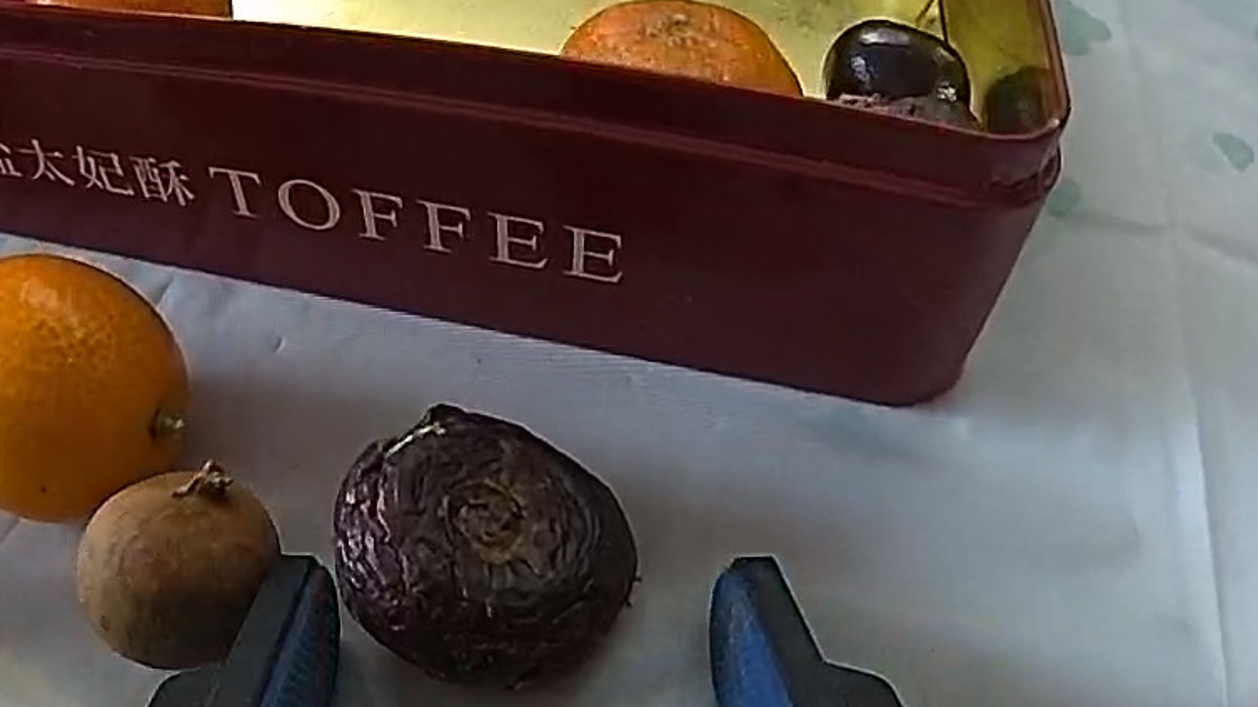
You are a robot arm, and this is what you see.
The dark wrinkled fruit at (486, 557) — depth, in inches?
Depth: 4.4 inches.
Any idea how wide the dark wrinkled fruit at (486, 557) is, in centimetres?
3.5 centimetres
